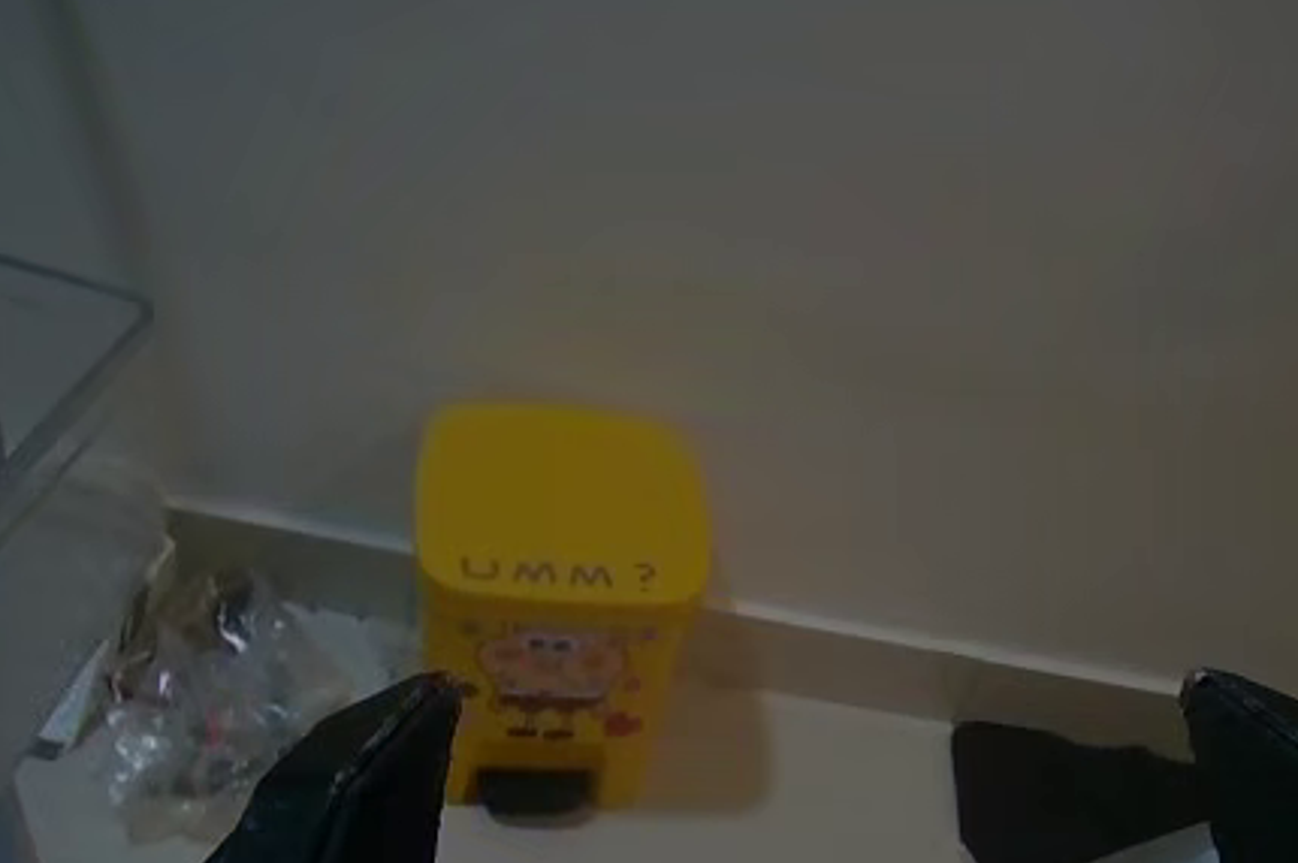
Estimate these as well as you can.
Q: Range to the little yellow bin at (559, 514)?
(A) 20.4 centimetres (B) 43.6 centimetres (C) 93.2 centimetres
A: C
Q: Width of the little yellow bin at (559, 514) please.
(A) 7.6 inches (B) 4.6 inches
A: A
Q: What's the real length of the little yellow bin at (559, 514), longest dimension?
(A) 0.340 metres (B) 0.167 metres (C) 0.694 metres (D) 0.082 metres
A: A
